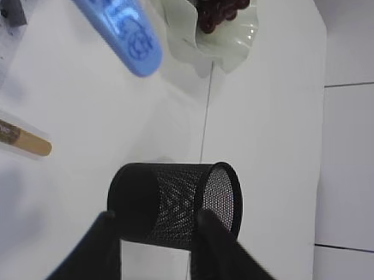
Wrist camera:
Only counting the approach direction, the pen holder at pixel column 174, row 201 is forward of the fingertip plane by 20.5 cm.
Taken left-right from the claw, the pen holder at pixel column 174, row 201 is located 2.0 cm to the right.
